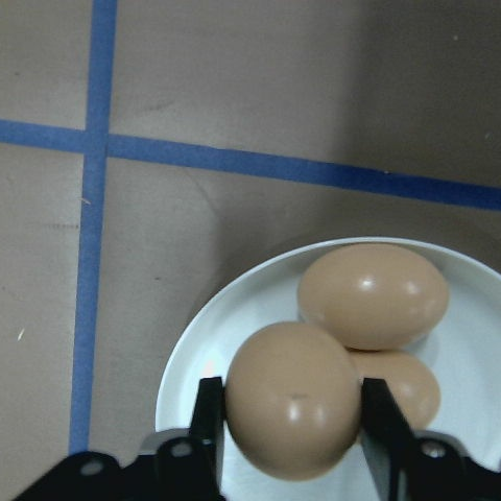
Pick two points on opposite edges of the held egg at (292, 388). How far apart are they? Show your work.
Real span: about 4.5 cm
Opposite edges: (292, 323), (292, 478)
Span in the image = 478 - 323 = 155 px
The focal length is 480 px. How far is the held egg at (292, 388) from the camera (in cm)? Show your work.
Distance from the camera = focal length * real span / span in the image = 480 * 4.5 / 155 = 13.9 cm
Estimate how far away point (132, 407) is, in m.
0.24
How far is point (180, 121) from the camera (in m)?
0.20
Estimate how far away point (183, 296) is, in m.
0.22
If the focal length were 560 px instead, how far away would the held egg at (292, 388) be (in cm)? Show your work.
Distance from the camera = focal length * real span / span in the image = 560 * 4.5 / 155 = 16.3 cm
